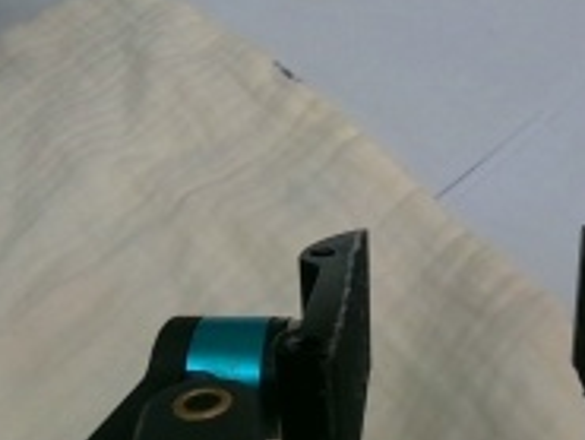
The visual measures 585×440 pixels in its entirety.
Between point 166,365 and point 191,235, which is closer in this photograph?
point 166,365

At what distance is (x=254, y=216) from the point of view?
0.728 ft

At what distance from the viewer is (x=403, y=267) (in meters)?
0.195

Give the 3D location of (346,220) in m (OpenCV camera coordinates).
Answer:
(0.017, 0.000, 0.212)

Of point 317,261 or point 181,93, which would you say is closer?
point 317,261

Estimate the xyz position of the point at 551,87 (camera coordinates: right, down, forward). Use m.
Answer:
(0.087, -0.045, 0.223)

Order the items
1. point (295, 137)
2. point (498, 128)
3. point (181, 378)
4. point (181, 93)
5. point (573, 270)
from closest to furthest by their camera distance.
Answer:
point (181, 378), point (573, 270), point (498, 128), point (295, 137), point (181, 93)

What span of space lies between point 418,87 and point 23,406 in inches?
6.22

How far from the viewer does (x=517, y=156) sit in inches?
8.22

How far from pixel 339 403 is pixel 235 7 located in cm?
24.6

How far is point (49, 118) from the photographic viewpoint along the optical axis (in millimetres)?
279

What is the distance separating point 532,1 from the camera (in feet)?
0.825

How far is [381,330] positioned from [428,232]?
0.035 metres

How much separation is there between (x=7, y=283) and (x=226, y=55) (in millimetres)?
114

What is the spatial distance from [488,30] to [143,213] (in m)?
0.138

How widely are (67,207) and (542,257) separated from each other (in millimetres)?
157

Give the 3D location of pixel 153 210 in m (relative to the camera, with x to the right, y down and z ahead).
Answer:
(-0.044, -0.003, 0.235)

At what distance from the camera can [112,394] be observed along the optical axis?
0.196 meters

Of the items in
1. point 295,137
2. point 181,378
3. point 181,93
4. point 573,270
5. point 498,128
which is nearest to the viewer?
point 181,378

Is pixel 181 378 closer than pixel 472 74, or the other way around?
pixel 181 378

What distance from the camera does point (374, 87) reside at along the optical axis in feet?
0.802

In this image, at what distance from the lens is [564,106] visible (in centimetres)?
21.6

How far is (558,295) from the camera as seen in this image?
17.6 centimetres
